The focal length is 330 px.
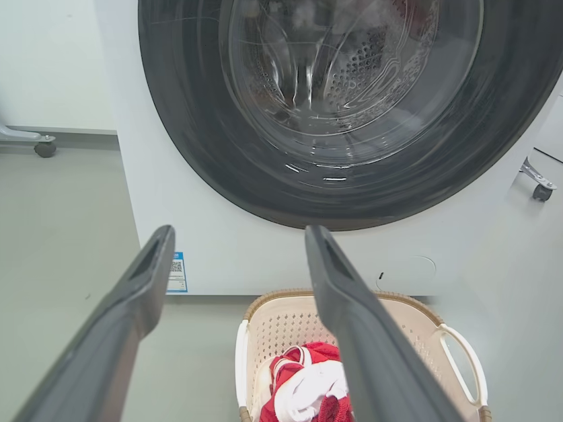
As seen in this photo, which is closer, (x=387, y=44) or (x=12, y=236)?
(x=387, y=44)

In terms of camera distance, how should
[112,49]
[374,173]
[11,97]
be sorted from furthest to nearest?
[11,97] > [374,173] > [112,49]

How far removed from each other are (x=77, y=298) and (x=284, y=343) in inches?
16.32

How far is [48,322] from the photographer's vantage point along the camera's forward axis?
53.3 cm

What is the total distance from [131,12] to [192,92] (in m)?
0.108

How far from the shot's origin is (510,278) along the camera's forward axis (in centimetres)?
85.3

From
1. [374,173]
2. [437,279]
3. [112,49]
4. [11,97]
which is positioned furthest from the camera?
[11,97]

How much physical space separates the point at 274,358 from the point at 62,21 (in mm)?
1044

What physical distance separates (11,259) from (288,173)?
2.136 feet

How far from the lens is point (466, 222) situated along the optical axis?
1.911 feet

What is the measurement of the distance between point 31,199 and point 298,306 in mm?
820

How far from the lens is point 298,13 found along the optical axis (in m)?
0.416

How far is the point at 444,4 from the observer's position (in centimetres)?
42.2

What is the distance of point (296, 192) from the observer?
48.0 cm

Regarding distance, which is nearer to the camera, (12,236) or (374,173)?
(374,173)

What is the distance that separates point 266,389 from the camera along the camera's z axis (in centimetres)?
47.3

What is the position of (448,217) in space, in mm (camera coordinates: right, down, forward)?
(272, 11, 570)

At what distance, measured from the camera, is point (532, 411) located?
560 mm

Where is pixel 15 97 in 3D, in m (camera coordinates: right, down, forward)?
(-0.861, -0.375, 0.946)

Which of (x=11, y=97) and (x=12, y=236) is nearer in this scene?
(x=12, y=236)

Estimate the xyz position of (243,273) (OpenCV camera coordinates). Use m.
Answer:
(-0.070, 0.115, 0.588)

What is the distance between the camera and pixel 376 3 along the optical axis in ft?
1.394

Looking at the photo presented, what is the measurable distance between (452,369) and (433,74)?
0.400 metres
